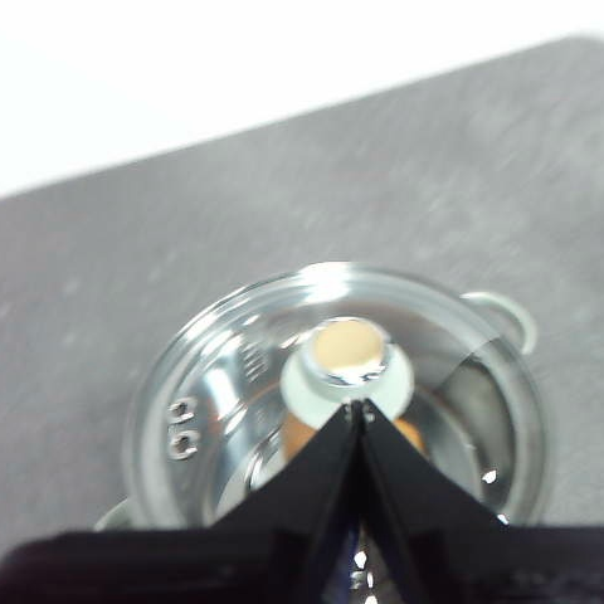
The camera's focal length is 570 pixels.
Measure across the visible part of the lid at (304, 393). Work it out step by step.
Actual size ≈ 23.8 cm
Edges: (137, 396), (534, 390)
Apparent size = √((534 - 137)² + (396 - 390)²) = 397 px
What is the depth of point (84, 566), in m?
0.053
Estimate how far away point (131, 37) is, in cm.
64.1
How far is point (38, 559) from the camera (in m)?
0.054
